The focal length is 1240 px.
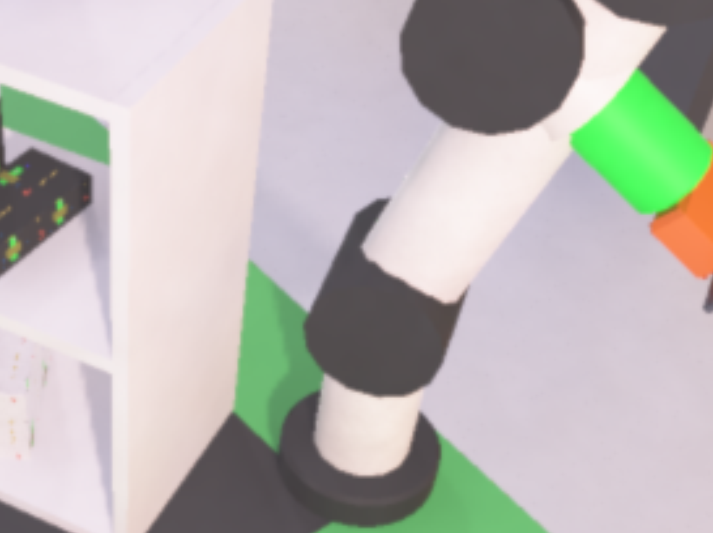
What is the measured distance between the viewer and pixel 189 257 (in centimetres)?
82.6

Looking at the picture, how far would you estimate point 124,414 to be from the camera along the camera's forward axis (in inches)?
32.16

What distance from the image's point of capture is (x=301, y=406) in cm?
101.8

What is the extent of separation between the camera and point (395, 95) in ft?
9.746

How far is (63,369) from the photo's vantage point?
3.425ft

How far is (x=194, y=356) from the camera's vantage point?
35.71 inches
